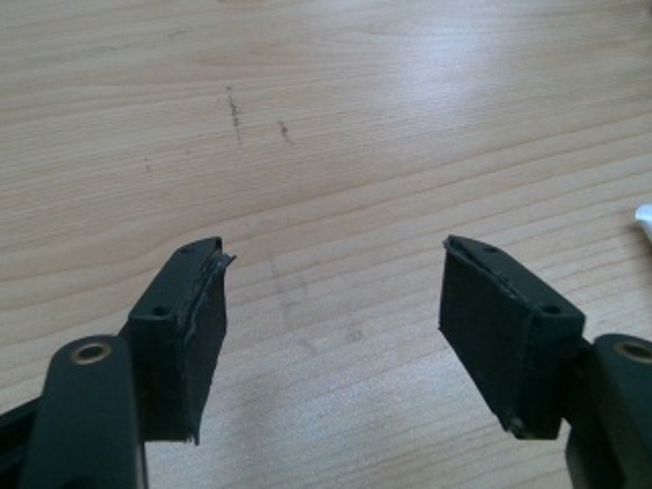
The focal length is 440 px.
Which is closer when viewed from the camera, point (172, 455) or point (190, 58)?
point (172, 455)

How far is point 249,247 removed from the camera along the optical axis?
172mm

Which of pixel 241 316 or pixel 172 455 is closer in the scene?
pixel 172 455

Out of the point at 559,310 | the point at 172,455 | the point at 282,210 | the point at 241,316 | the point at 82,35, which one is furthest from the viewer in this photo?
the point at 82,35

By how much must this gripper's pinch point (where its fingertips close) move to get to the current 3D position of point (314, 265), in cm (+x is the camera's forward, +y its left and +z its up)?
(5.5, 0.5, -0.1)

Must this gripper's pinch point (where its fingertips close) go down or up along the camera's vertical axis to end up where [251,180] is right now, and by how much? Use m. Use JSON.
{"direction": "up", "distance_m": 0.035}

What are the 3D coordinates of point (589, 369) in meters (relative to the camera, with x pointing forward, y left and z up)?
(0.071, -0.040, -0.019)

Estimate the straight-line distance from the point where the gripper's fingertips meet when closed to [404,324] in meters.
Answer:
0.06

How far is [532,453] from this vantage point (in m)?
0.14

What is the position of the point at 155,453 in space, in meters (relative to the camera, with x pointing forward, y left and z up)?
(0.131, 0.052, -0.064)

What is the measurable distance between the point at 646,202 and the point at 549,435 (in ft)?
0.50

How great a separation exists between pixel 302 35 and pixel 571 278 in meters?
0.18

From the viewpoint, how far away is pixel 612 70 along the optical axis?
23.7 centimetres

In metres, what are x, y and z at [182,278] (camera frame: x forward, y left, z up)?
(0.080, 0.027, -0.006)

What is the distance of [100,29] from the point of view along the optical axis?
0.24 metres

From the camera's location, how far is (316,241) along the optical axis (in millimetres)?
175

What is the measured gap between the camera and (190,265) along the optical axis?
0.279ft

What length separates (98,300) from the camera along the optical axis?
0.16m

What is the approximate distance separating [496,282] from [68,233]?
0.16 m

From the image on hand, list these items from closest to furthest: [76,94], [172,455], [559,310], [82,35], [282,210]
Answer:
1. [559,310]
2. [172,455]
3. [282,210]
4. [76,94]
5. [82,35]

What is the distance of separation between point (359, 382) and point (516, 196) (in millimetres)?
104

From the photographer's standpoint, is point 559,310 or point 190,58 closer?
point 559,310

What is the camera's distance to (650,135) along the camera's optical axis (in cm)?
21.3

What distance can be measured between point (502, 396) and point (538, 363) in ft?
0.04

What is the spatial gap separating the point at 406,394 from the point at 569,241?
9.1cm

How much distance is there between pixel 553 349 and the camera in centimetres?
7.5

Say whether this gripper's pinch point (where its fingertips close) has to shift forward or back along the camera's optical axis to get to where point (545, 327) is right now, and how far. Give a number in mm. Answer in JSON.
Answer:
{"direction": "back", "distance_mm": 40}
